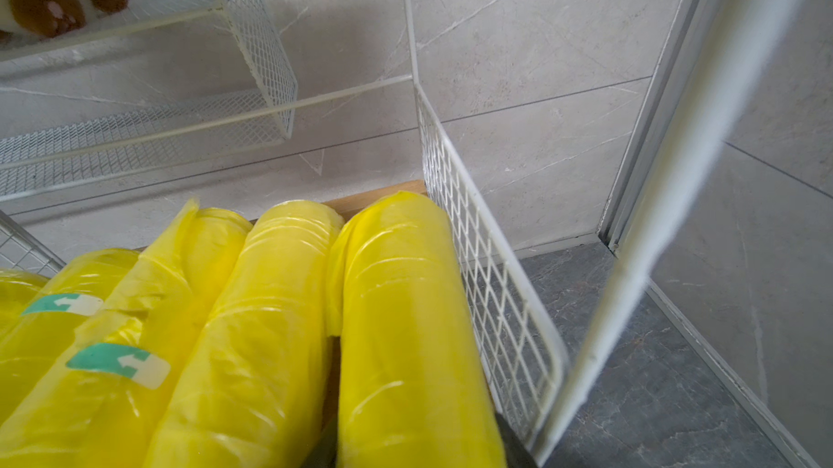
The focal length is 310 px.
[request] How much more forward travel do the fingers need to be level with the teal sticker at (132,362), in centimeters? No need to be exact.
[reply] approx. 2 cm
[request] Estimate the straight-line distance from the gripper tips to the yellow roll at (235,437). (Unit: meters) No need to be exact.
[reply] approx. 0.05 m
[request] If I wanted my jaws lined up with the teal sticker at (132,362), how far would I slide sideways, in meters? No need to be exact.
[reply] 0.10 m left
